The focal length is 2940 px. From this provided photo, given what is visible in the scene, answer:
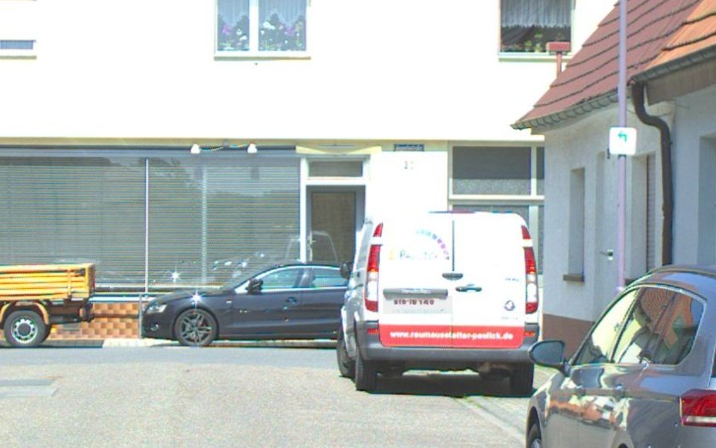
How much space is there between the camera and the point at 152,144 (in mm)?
48809

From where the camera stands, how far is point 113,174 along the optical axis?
52791 millimetres

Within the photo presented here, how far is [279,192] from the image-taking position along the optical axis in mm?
49016

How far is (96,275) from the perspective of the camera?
150ft

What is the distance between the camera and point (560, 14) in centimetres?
4955

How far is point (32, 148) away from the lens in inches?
1920

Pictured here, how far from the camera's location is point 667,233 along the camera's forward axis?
31634 millimetres

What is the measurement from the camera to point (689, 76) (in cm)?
2765

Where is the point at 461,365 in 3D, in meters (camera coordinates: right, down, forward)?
(1.06, 1.43, 30.12)

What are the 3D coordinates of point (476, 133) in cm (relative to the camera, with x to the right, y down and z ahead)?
(196, -148, 4891)

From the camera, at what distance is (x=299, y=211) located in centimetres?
5293

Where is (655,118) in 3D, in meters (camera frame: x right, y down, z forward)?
(3.18, -1.12, 31.64)
